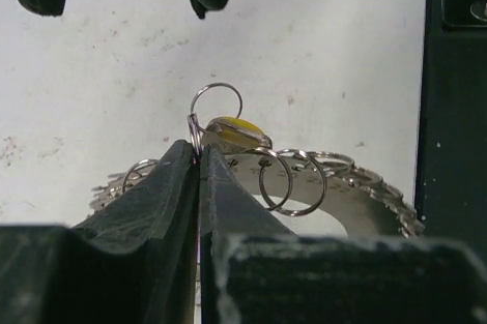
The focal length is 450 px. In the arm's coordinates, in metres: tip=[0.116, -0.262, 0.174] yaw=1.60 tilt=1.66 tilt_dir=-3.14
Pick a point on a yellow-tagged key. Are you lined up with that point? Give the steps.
Yellow-tagged key: pixel (233, 135)
Spot straight below the gripper: (274, 318)
Offset right in the image ≈ 0.012 m, ignoring height (the point only appears left of the landing spot because of the viewpoint)
Offset up in the image ≈ 0.005 m
Image right, in the arm's axes = (cos(yaw), sin(yaw)) = (cos(1.60), sin(1.60)) = (-0.029, 1.000)
Image up, in the arm's axes = (-sin(yaw), cos(yaw)) = (-1.000, -0.029)
Move = offset right × image right + offset up × image up = 0.012 × (-0.029, 1.000) + 0.005 × (-1.000, -0.029) = (-0.005, 0.012) m
Target = tip + move = (0.116, -0.262) + (-0.005, 0.012) = (0.111, -0.250) m
Distance to move = √((-0.005)² + 0.012²) = 0.013 m
Lined up (within 0.02 m)? 0.013 < 0.02, so yes
